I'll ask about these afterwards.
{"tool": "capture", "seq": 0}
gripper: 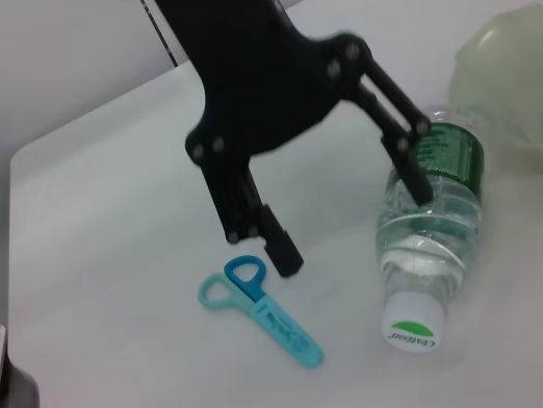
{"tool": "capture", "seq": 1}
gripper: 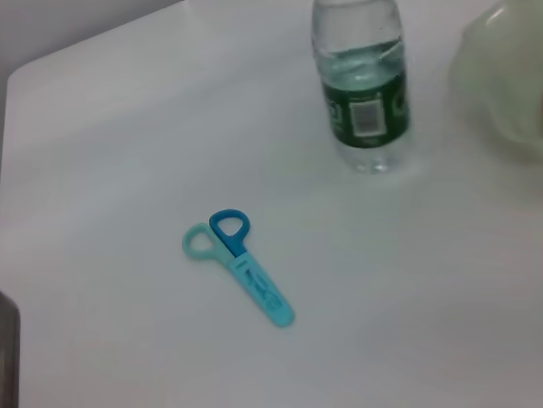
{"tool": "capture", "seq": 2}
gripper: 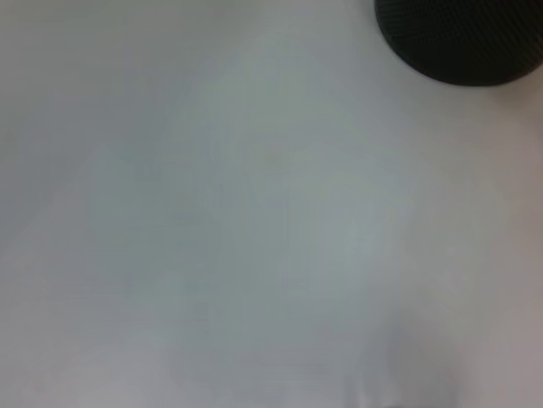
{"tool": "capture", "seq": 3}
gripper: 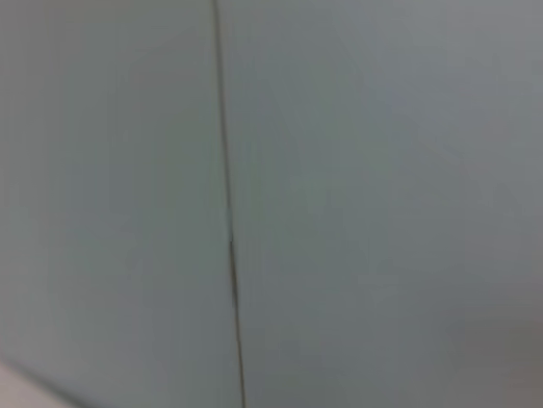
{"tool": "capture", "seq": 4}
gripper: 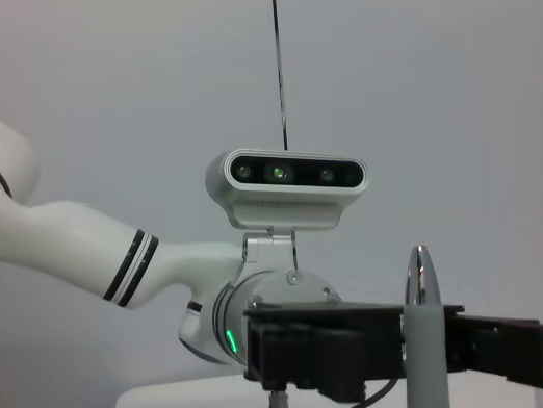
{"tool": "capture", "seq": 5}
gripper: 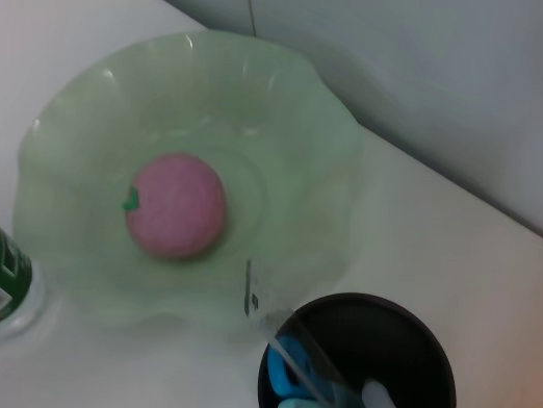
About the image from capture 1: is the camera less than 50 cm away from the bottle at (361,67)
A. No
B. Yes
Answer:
B. Yes
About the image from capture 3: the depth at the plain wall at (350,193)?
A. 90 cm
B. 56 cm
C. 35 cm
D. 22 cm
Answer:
C. 35 cm
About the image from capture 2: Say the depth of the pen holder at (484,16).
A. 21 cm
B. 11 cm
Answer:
A. 21 cm
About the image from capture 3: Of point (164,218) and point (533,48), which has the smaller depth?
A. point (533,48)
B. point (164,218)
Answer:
A. point (533,48)
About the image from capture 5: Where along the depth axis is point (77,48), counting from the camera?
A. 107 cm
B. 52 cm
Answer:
B. 52 cm
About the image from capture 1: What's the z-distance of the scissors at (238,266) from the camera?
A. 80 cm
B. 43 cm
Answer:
B. 43 cm
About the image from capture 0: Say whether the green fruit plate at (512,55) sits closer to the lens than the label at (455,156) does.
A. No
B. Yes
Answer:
A. No
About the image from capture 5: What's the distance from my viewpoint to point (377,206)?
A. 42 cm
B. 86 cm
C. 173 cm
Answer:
A. 42 cm
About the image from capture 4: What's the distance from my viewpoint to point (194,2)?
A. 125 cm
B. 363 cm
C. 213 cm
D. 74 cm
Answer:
D. 74 cm
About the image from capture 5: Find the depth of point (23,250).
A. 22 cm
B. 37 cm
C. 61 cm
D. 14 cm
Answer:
B. 37 cm
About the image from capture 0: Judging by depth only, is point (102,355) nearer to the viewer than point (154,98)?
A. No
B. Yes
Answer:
B. Yes
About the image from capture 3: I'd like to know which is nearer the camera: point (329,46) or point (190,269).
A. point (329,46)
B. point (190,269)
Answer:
A. point (329,46)
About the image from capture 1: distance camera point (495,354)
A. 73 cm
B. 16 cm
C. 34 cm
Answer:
C. 34 cm
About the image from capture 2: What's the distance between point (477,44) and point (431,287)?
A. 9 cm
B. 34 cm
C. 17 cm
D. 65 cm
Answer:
A. 9 cm
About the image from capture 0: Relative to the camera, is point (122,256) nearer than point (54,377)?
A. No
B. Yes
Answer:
A. No
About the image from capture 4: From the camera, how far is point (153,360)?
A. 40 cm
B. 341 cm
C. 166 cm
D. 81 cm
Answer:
D. 81 cm
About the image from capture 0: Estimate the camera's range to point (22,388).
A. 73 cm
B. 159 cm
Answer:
B. 159 cm
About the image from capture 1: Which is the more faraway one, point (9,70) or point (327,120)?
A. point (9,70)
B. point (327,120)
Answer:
A. point (9,70)
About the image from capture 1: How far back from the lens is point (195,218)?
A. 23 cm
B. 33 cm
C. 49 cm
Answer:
C. 49 cm
